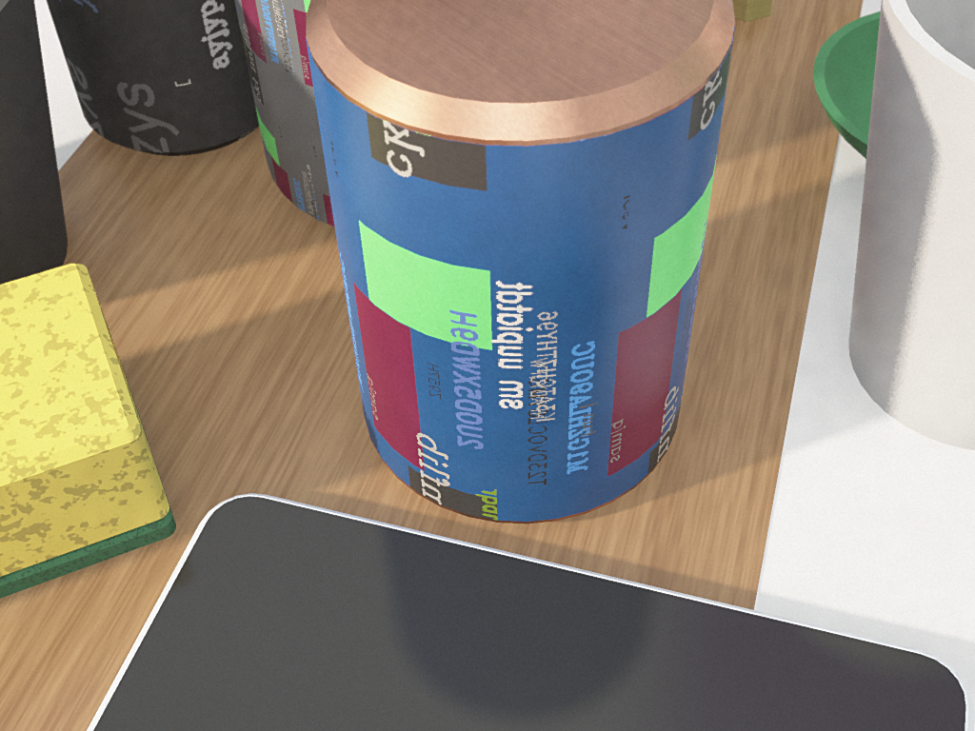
| Distance (the can near 520,234, pixel 700,304) (centimeters) | 12 |
| depth of the can near 520,234 (centimeters) | 20 |
| pixel 787,513 depth estimate (centimeters) | 27 |
| pixel 398,518 to pixel 516,8 depth separation (centimeters) | 6 |
| distance camera to pixel 501,407 (centimeters) | 24 |
| Euclidean distance pixel 501,407 to pixel 398,518 (centimeters) | 5 |
| spatial distance pixel 360,129 to pixel 787,513 (centimeters) | 13 |
